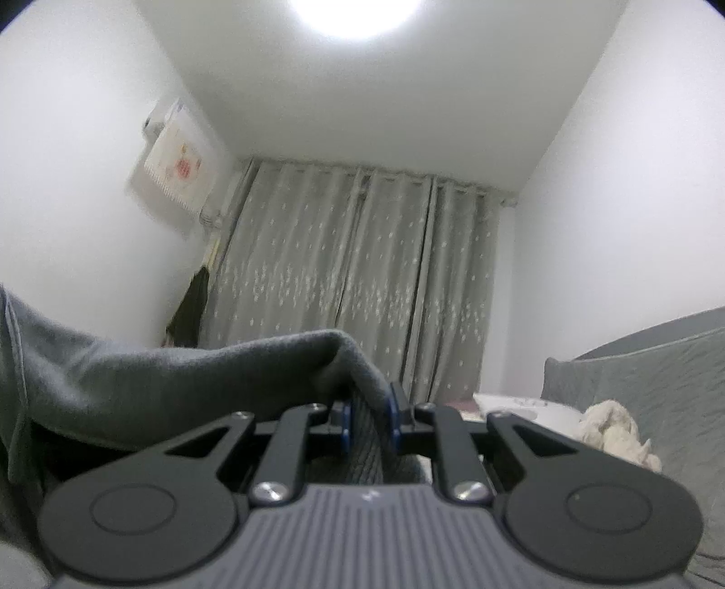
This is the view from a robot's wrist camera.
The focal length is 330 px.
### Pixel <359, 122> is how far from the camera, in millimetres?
About 2339 mm.

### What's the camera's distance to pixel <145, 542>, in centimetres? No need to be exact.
About 3 cm.

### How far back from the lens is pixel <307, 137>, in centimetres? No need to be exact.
About 259 cm.

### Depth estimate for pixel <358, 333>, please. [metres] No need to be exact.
About 2.59 m.

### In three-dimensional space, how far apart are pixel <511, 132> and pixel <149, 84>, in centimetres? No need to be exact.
About 267 cm.

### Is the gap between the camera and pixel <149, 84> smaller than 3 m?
Yes.

